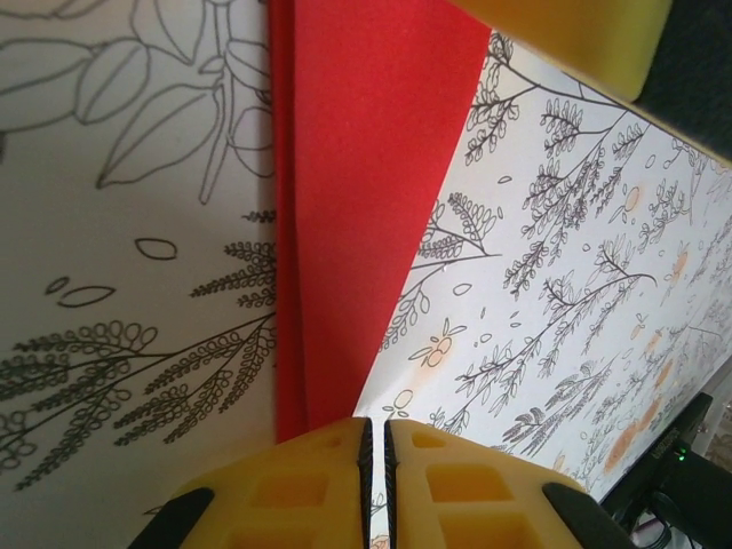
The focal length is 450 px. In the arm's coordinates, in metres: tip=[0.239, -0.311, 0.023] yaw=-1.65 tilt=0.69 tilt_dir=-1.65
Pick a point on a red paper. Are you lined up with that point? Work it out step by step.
Red paper: at (387, 69)
Spot straight below the gripper: (353, 415)
Error right in the image ≈ 0.006 m
Error up in the image ≈ 0.071 m
Image right, in the arm's axes = (cos(yaw), sin(yaw)) = (cos(-1.65), sin(-1.65)) = (-0.079, -0.997)
Image up, in the arm's axes = (-sin(yaw), cos(yaw)) = (0.997, -0.079)
Move = error right * image right + error up * image up = 0.006 * (-0.079, -0.997) + 0.071 * (0.997, -0.079) = (0.070, -0.012) m
Target = tip + move = (0.239, -0.311) + (0.070, -0.012) = (0.309, -0.323) m
Length of the move = sqrt(0.070^2 + (-0.012)^2) = 0.071 m
Lined up (within 0.02 m)? 0.071 >= 0.02, so no
